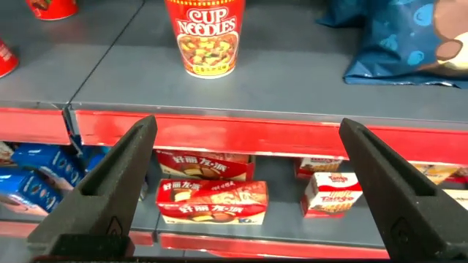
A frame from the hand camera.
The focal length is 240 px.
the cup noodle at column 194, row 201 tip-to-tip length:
24.1 cm
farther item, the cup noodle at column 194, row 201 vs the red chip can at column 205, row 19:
the cup noodle
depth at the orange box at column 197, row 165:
61.8 cm
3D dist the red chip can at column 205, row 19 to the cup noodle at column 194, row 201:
38.9 cm
